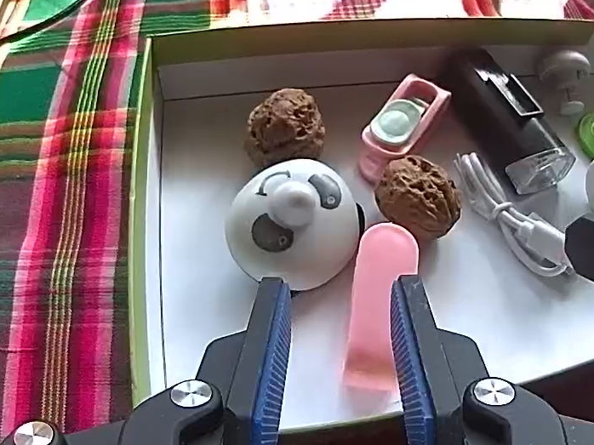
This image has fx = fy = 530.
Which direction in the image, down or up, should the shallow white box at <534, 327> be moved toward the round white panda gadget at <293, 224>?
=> up
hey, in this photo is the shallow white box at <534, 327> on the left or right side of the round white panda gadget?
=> right
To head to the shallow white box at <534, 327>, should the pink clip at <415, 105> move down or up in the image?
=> down
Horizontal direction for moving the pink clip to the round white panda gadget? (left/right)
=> left
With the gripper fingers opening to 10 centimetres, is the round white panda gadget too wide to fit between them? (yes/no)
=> No
